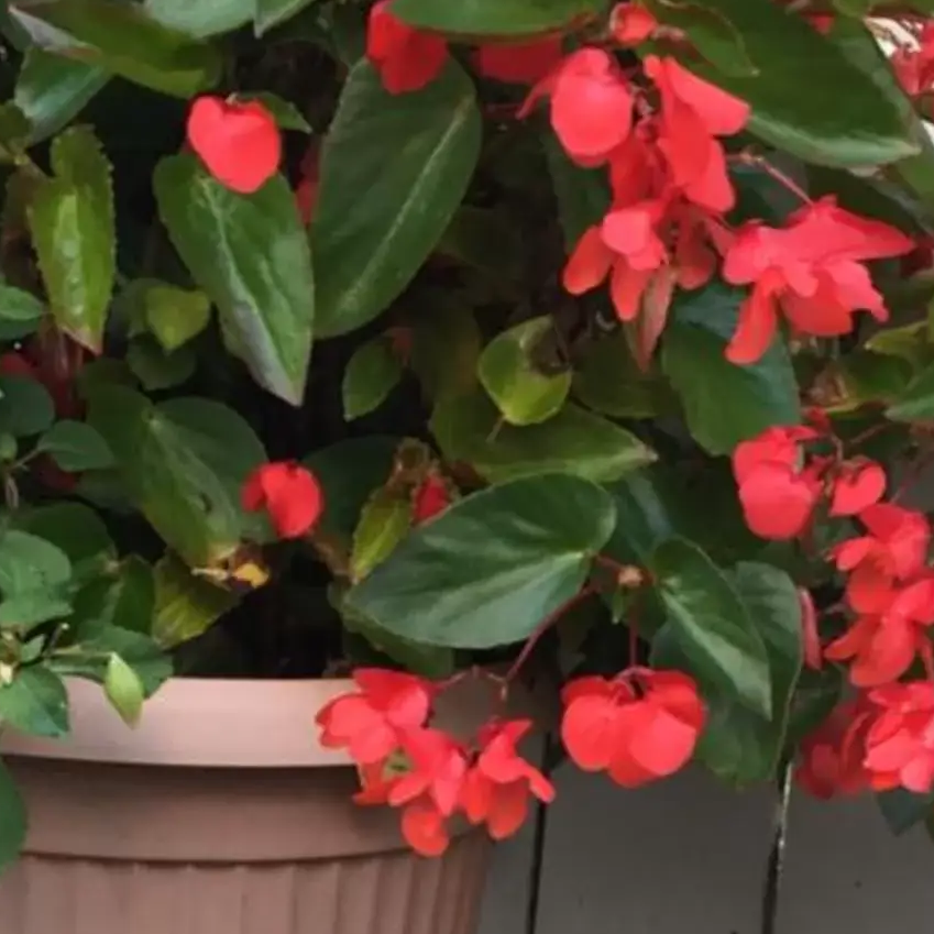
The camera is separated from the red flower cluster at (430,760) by 52.2 inches.
